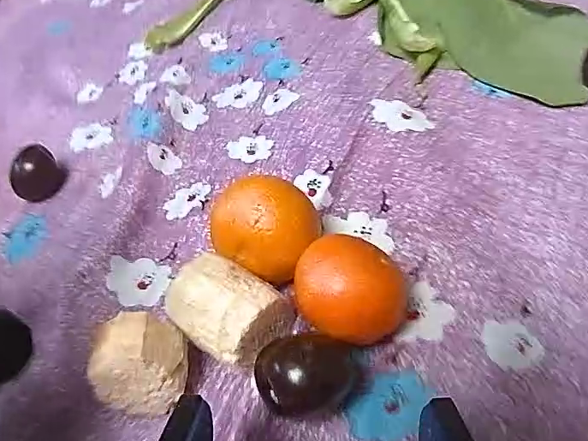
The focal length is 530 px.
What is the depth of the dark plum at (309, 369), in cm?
14.2
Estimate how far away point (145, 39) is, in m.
0.302
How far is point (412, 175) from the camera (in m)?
0.196
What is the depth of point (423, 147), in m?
0.205
